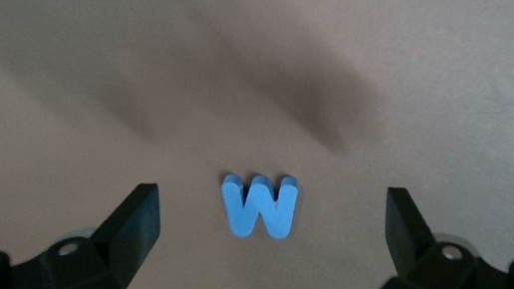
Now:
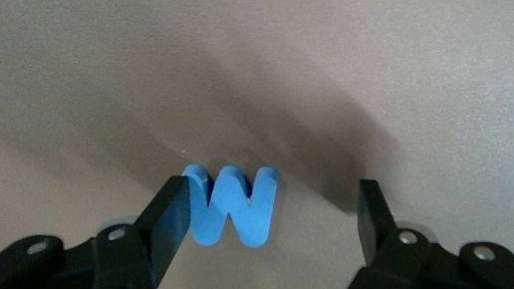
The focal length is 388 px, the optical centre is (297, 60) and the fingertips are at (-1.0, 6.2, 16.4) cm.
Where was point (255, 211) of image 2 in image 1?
[280, 211]
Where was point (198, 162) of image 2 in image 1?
[234, 172]
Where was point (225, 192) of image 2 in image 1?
[257, 196]
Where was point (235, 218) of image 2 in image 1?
[264, 216]
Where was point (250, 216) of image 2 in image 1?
[276, 214]
